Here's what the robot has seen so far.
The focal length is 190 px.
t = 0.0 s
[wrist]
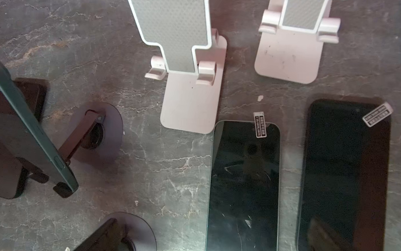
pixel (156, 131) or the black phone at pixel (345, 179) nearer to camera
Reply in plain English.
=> Between the black phone at pixel (345, 179) and pixel (156, 131), the nearer to the camera turns out to be the black phone at pixel (345, 179).
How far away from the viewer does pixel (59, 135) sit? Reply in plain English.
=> In camera coordinates, pixel (59, 135) has a depth of 27.2 cm.
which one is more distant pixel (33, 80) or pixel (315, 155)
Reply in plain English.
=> Between pixel (33, 80) and pixel (315, 155), the more distant from the lens is pixel (33, 80).
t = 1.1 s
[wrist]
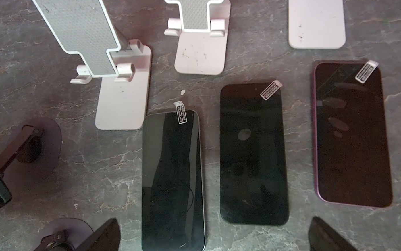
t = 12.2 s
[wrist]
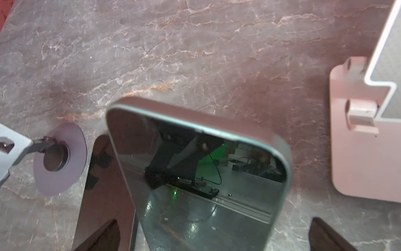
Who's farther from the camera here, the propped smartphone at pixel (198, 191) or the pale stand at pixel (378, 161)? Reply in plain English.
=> Of the propped smartphone at pixel (198, 191) and the pale stand at pixel (378, 161), the more remote from the camera is the pale stand.
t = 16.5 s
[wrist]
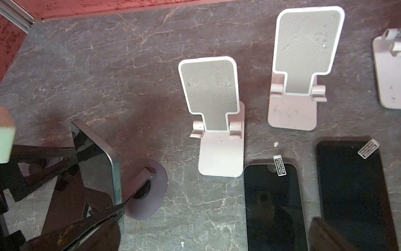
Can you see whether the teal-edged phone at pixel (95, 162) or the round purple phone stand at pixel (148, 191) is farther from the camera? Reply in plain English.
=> Comparing how far the teal-edged phone at pixel (95, 162) and the round purple phone stand at pixel (148, 191) are from the camera, the farther is the round purple phone stand.
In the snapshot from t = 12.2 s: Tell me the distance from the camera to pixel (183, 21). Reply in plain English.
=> Looking through the camera, pixel (183, 21) is about 25.5 cm away.
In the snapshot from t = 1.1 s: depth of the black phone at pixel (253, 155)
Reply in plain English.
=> The range from the camera to the black phone at pixel (253, 155) is 21.4 cm.
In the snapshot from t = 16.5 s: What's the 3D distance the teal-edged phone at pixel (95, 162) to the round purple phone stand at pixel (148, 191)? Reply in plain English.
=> In the real scene, the teal-edged phone at pixel (95, 162) and the round purple phone stand at pixel (148, 191) are separated by 12.0 cm, point to point.
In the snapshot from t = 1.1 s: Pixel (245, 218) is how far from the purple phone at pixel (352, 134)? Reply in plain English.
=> From the purple phone at pixel (352, 134) to pixel (245, 218) it is 14.2 cm.
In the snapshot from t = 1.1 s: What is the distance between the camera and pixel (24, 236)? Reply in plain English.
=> Along the camera's viewing axis, pixel (24, 236) is 24.8 cm out.
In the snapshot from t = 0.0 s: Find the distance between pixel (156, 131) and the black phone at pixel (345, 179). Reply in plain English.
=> The distance of pixel (156, 131) from the black phone at pixel (345, 179) is about 20.3 cm.
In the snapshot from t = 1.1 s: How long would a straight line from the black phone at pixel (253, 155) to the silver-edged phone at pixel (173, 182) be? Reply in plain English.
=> The distance from the black phone at pixel (253, 155) to the silver-edged phone at pixel (173, 182) is 9.4 cm.
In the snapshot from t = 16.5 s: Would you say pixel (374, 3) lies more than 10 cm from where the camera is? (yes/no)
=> Yes.
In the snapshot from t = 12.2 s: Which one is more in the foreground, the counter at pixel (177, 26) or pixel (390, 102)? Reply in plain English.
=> Looking at the counter at pixel (177, 26) and pixel (390, 102), the camera sits closer to pixel (390, 102).
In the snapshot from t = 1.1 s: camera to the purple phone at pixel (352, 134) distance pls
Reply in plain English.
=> The purple phone at pixel (352, 134) sits 19.9 cm from the camera.
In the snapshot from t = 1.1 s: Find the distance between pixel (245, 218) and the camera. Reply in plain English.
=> The range from the camera to pixel (245, 218) is 20.3 cm.
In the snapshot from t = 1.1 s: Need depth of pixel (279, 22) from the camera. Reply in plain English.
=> Pixel (279, 22) is at a depth of 25.2 cm.
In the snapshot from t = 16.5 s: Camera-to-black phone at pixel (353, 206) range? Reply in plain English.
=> The camera is separated from the black phone at pixel (353, 206) by 22.1 cm.
